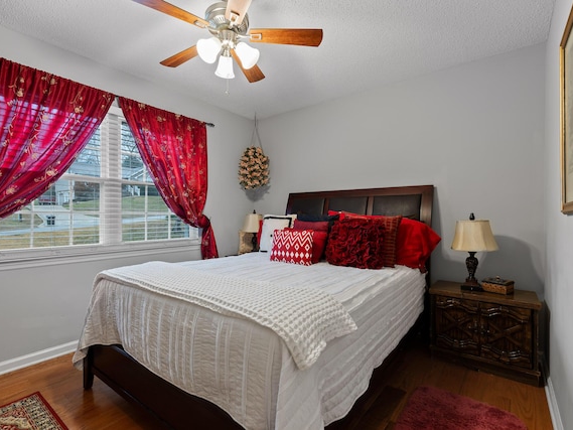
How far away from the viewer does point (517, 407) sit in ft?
6.27

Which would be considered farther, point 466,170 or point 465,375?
point 466,170

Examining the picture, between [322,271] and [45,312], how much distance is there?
2.34 metres

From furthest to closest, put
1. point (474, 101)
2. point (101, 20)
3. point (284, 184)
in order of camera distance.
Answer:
1. point (284, 184)
2. point (474, 101)
3. point (101, 20)

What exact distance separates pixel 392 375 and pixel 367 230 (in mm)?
1118

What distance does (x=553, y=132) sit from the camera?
208 cm

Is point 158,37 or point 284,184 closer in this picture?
point 158,37

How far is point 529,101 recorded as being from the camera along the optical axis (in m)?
2.59

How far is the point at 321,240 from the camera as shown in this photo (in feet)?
9.03

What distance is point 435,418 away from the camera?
1.77m

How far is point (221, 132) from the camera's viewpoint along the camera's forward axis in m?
3.94

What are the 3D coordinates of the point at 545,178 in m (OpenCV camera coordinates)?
(2.09, -0.29, 2.47)

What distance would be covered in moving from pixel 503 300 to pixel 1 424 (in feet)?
10.8

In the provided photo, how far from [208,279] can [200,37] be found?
1938 millimetres

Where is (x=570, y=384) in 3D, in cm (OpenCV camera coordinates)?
(132, 79, 142)

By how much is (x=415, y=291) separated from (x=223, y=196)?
2592mm

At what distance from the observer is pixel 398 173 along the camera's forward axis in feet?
10.6

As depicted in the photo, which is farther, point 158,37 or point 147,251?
point 147,251

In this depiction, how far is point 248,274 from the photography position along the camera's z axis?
2.09 metres

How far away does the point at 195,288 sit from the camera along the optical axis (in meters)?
1.54

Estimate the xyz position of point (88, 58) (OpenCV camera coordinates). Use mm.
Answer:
(-1826, -1436, 2679)

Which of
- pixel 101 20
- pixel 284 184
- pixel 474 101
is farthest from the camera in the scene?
pixel 284 184

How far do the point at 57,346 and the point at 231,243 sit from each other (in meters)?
2.13
